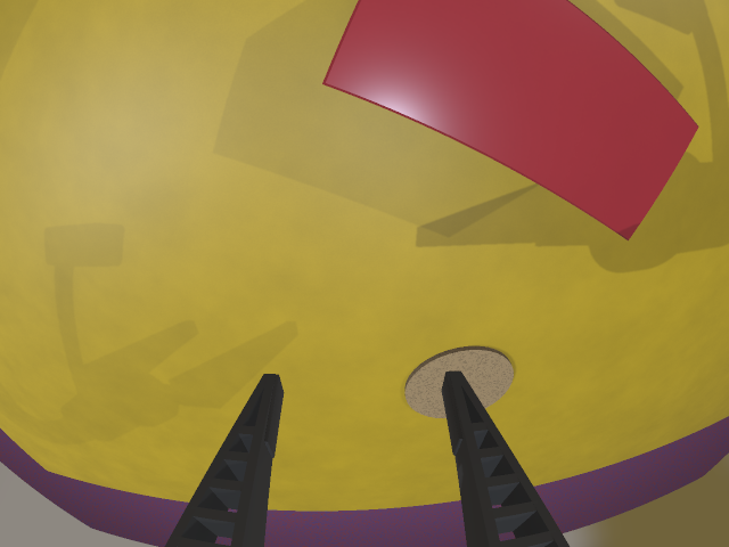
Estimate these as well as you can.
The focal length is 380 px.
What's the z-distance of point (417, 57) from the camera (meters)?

About 0.091 metres.

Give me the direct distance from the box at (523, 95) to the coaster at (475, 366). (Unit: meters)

About 0.213 metres.

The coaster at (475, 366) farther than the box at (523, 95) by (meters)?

About 0.170 metres.

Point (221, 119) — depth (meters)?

About 0.165 metres.

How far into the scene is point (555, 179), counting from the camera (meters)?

About 0.112 metres.

